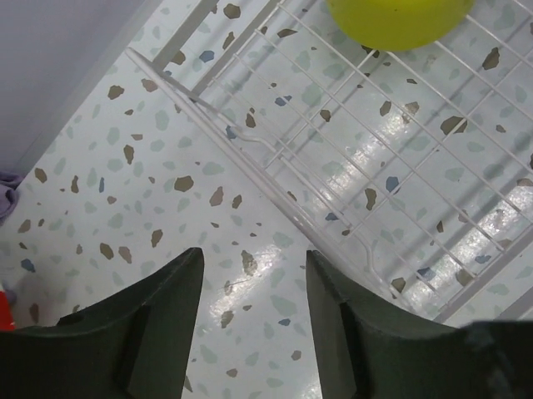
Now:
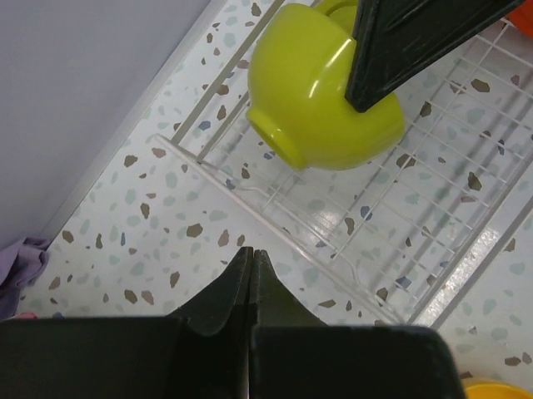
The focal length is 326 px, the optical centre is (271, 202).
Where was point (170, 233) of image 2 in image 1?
[155, 183]
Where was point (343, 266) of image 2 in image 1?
[356, 246]
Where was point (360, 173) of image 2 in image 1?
[392, 134]
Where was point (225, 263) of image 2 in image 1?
[216, 226]
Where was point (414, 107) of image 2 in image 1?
[475, 56]
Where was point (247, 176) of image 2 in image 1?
[253, 125]
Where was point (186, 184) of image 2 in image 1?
[179, 128]
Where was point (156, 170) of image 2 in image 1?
[144, 107]
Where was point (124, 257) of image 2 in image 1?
[102, 206]
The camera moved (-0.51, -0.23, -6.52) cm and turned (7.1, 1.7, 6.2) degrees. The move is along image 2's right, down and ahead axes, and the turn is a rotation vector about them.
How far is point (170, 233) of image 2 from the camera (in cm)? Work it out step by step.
Same point in image 1: (155, 183)
Lens distortion: small
Corrected for the turn = (155, 183) rotated by (-7.1, -1.7, -6.2) degrees = (144, 237)
Disparity in x = 144 - 170 = -26 px
Pixels from centre = 144 - 271 = -127 px
Depth = (focal length * move right - pixels from centre * move ahead) / disparity = (326 * (-0.51) - (-127) * (-6.52)) / (-26) = (-166.26 - 828.04) / (-26) = -994.3 / (-26) = 38.2 cm
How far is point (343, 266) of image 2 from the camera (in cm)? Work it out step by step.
Same point in image 1: (356, 246)
Lens distortion: small
Corrected for the turn = (356, 246) rotated by (-7.1, -1.7, -6.2) degrees = (354, 278)
Disparity in y = 278 - 266 = 12 px
Pixels from centre = 278 - 202 = 76 px
Depth = (focal length * move down - pixels from centre * move ahead) / disparity = (326 * (-0.23) - 76 * (-6.52)) / 12 = (-74.98 - (-495.52)) / 12 = 420.54 / 12 = 35.0 cm
